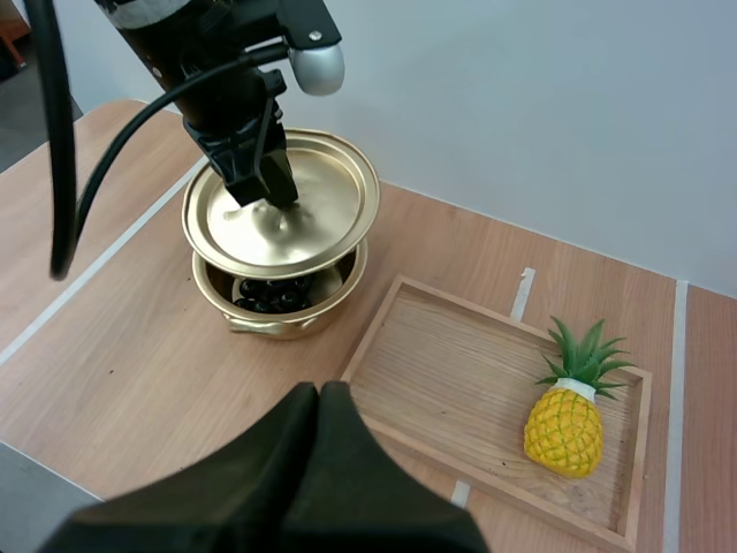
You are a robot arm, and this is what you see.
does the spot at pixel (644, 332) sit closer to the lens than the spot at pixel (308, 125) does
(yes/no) yes
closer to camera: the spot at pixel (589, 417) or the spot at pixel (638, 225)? spot at pixel (589, 417)
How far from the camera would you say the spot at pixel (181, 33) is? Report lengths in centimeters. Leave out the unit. 22
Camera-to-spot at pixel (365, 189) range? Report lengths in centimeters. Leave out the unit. 39
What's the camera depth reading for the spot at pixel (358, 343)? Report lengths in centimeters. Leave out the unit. 45
